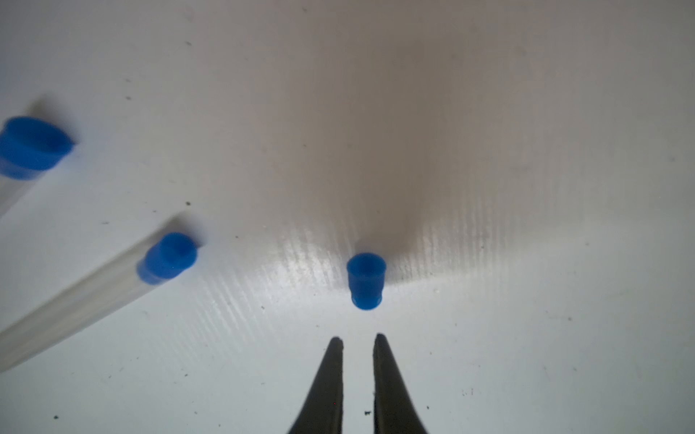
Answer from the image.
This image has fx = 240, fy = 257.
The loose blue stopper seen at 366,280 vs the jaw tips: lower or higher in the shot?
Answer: higher
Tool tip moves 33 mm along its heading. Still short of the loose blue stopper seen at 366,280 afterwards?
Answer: no
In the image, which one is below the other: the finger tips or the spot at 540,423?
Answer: the spot at 540,423
